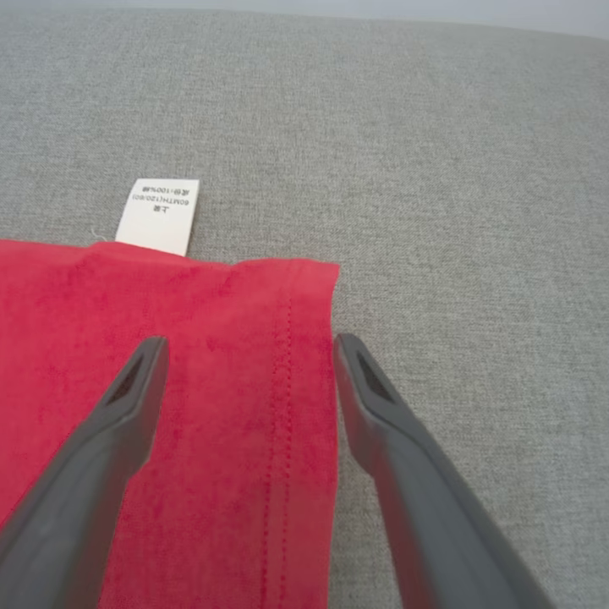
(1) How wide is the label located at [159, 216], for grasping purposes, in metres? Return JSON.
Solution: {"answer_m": 0.029}
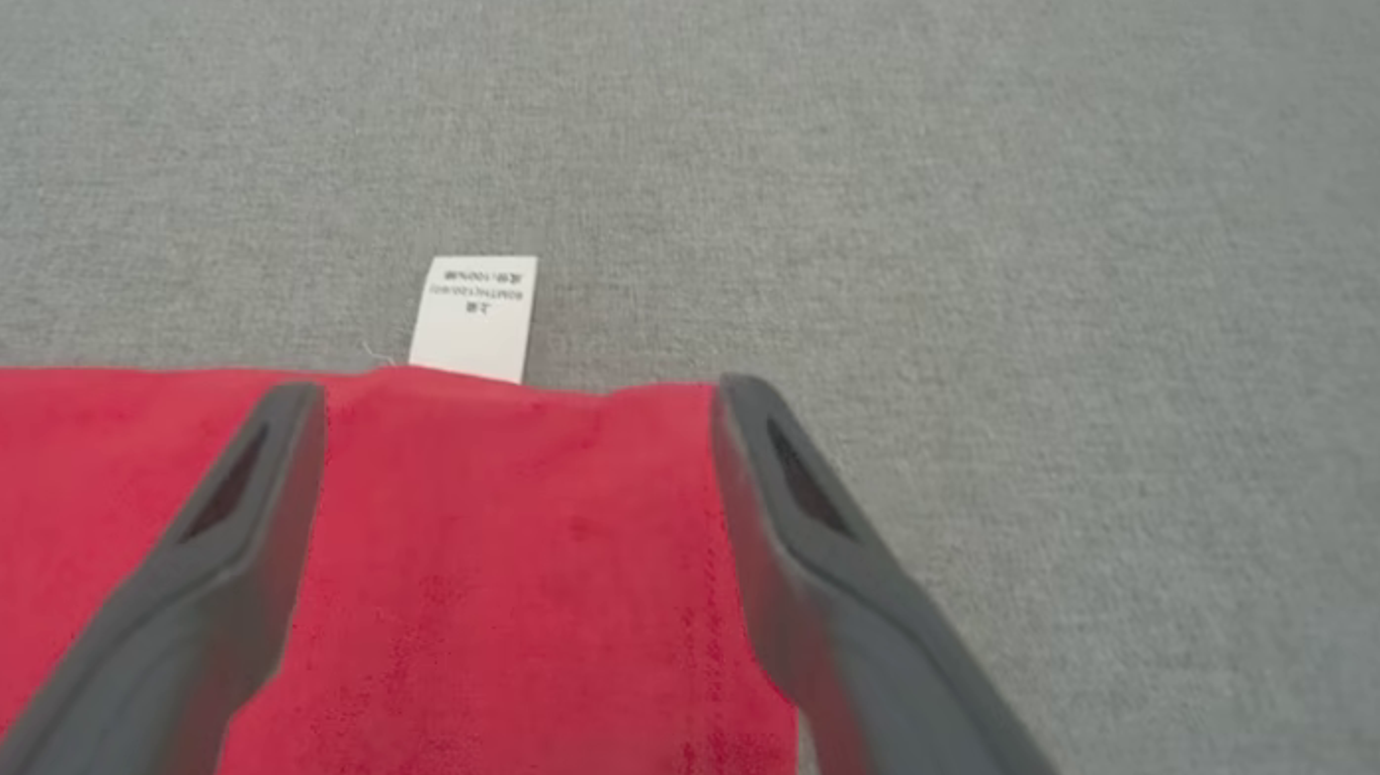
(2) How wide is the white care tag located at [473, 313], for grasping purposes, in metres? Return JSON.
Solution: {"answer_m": 0.028}
